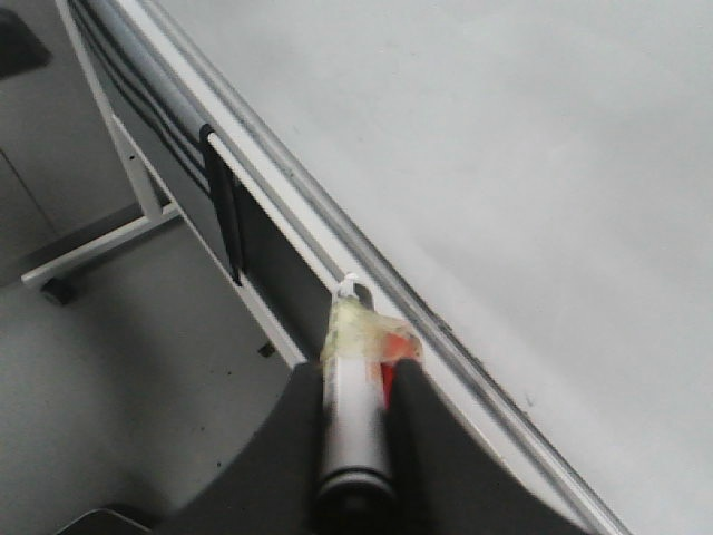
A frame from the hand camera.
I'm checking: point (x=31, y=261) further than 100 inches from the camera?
No.
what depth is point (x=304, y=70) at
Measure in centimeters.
Its depth is about 28.4 centimeters.
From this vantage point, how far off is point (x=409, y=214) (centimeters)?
Point (x=409, y=214) sits about 26.8 centimeters away.
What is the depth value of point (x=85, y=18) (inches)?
Approximately 26.4 inches.
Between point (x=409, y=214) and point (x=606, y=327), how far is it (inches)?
About 4.2 inches.
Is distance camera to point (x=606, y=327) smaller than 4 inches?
No.
